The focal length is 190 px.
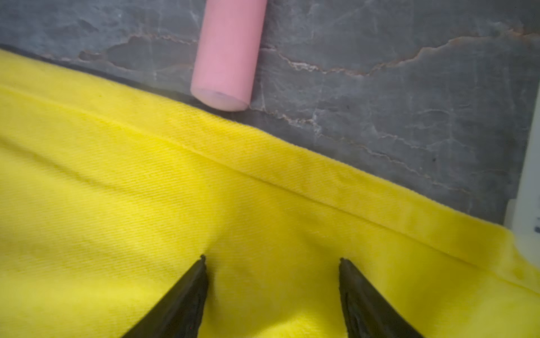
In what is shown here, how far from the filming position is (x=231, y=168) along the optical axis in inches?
3.84

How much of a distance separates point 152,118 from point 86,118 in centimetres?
3.1

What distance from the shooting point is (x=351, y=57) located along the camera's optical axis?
0.10 metres

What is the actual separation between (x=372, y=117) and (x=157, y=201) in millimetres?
118

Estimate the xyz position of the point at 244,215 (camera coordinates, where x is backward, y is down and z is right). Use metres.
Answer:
(-0.096, 0.023, -0.013)

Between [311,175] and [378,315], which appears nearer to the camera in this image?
[378,315]

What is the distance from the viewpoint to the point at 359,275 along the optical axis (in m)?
0.09

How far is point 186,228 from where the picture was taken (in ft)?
0.31

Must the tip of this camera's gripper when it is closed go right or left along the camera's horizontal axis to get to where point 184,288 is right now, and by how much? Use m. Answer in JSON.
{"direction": "left", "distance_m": 0.036}

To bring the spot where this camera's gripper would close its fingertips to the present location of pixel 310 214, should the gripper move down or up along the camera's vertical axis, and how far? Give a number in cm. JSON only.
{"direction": "up", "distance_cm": 2.7}

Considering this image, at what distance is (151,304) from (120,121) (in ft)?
0.28

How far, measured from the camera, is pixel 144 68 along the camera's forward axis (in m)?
0.10

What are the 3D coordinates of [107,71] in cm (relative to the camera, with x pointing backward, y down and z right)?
(-9.4, -4.4, -8.1)

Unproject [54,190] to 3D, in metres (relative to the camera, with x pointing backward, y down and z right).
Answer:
(-0.090, 0.011, -0.103)

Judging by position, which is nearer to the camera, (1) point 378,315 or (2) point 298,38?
(1) point 378,315

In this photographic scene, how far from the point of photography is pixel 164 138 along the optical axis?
95mm

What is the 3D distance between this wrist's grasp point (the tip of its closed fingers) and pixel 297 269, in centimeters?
1.4

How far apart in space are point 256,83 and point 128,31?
69mm

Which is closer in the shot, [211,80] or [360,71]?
[211,80]

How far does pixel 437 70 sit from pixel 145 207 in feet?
0.54

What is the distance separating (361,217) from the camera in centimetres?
9.9

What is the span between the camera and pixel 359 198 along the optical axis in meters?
0.10

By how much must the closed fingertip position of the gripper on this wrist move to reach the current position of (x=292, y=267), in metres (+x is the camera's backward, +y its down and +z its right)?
(-0.003, -0.002, 0.011)

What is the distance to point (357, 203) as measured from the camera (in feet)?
0.32

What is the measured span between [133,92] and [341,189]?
11.4 centimetres
